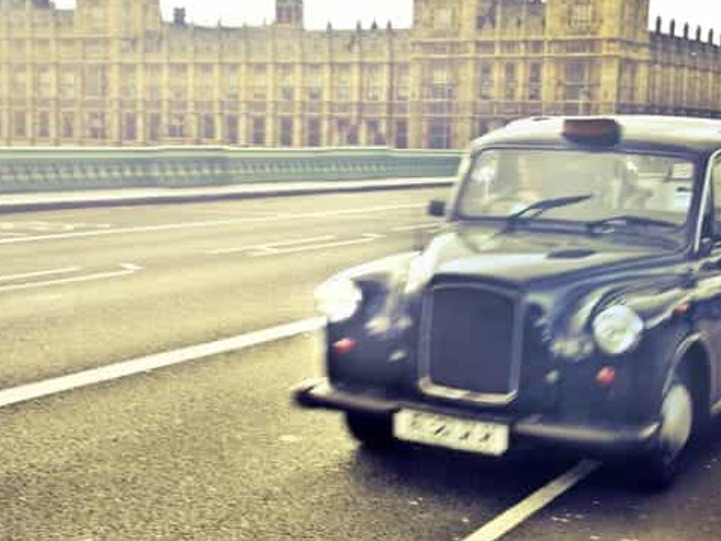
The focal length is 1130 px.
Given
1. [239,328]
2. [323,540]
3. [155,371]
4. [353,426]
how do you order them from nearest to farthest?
[323,540] → [353,426] → [155,371] → [239,328]

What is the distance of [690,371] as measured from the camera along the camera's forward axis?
18.0 ft

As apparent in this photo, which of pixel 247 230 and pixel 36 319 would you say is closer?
pixel 36 319

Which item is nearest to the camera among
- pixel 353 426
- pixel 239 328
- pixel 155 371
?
pixel 353 426

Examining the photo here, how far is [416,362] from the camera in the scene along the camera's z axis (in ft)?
16.8

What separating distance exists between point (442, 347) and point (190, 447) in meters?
1.57

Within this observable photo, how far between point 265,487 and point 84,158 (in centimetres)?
2360

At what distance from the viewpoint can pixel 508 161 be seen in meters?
6.37

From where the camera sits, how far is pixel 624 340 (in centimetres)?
486

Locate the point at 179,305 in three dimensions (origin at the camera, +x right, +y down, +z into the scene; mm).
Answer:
(-1644, 321, 10344)

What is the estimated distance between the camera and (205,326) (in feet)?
30.5

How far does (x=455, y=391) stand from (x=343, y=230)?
1405 cm

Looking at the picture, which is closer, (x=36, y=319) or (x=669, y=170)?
(x=669, y=170)

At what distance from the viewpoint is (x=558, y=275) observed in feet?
16.6

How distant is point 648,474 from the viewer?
16.8 ft

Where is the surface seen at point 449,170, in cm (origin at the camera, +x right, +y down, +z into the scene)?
(353, -394, 4462)

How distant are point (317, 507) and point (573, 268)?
1568mm

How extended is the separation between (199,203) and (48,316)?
16.9m

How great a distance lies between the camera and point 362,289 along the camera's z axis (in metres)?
5.46

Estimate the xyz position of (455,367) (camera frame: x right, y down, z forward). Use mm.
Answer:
(425, 432, 5041)

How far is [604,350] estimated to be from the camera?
4860mm

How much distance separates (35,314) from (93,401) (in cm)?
333
